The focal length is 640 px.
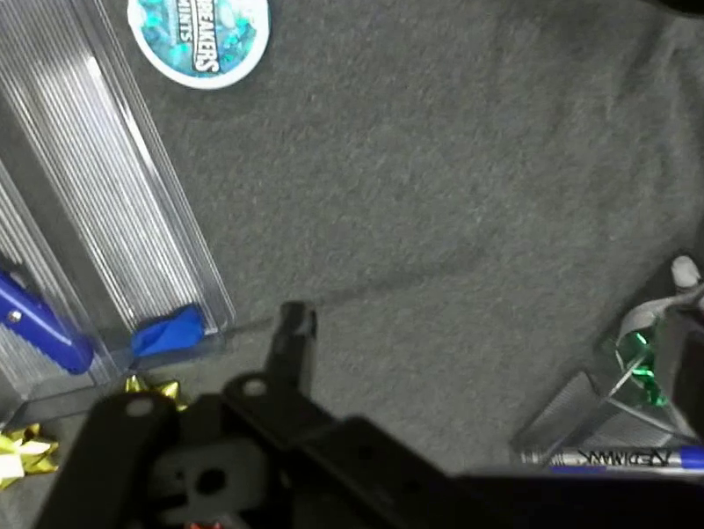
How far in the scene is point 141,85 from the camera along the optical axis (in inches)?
15.66

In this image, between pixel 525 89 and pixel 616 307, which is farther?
pixel 616 307

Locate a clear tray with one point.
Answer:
(66, 141)

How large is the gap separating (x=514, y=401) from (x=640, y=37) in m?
0.282

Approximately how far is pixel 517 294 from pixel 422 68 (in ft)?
0.582

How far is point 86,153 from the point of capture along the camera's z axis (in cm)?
41.9

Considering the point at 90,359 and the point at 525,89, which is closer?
the point at 525,89

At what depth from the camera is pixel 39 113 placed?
0.407m

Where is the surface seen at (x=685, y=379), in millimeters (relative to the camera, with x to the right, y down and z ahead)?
(77, 27, 146)

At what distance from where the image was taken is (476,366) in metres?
0.497

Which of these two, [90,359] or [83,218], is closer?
[83,218]

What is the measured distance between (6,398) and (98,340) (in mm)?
100

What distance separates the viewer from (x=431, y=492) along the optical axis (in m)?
0.083

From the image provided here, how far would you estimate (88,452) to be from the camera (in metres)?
0.097

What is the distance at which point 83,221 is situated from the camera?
0.442 metres

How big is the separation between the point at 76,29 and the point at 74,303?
7.52 inches

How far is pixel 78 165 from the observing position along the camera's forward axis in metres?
0.423

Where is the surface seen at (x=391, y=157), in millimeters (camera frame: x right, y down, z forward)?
(26, -70, 417)
